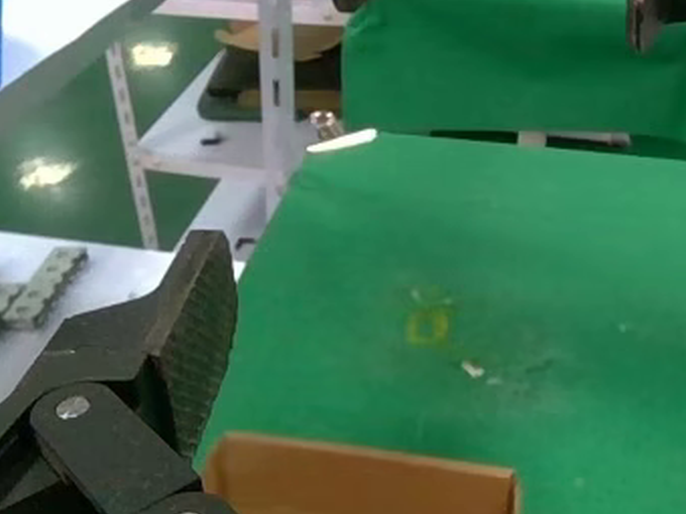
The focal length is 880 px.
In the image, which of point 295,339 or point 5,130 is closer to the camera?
point 5,130

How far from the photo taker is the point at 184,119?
1865 millimetres

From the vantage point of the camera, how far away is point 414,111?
140.2cm

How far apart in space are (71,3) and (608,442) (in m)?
0.428

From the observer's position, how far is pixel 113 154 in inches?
94.46

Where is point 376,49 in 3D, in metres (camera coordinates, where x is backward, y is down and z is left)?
(-1.344, -0.322, -0.054)

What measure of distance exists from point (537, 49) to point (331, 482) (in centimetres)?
94.0

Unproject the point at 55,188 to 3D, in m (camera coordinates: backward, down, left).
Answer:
(-2.280, -0.175, 0.707)

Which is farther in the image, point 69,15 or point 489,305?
point 489,305

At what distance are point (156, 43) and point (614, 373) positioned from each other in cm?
250.2

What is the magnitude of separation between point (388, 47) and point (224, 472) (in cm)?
92.0

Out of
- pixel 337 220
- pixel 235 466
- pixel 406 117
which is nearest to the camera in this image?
pixel 235 466

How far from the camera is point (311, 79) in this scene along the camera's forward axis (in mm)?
1631

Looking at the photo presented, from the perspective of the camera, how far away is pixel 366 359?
2.148 feet

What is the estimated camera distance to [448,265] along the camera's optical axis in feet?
2.427

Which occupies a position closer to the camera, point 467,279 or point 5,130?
point 5,130

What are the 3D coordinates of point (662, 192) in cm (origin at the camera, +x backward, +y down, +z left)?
(-81.1, -6.2, -30.7)

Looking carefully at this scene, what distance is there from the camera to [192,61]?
276.2cm

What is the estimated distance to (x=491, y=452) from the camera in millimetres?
581

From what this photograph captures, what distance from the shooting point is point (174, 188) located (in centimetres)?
227.8

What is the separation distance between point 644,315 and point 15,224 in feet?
5.887

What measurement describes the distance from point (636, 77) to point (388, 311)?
0.804 meters

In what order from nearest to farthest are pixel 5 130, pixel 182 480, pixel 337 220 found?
pixel 182 480 → pixel 5 130 → pixel 337 220
